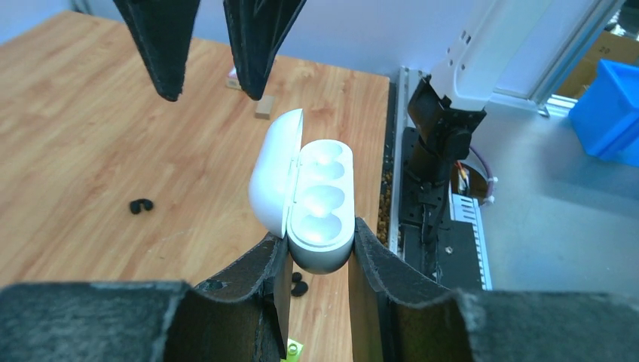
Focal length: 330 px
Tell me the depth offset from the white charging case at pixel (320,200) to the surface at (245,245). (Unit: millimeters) 271mm more distance.
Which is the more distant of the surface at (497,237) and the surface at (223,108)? The surface at (223,108) is further.
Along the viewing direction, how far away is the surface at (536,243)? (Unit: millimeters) Roughly 444mm.
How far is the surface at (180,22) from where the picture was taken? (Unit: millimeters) Somewhere near 181mm.
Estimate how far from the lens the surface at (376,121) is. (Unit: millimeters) That's 573mm.
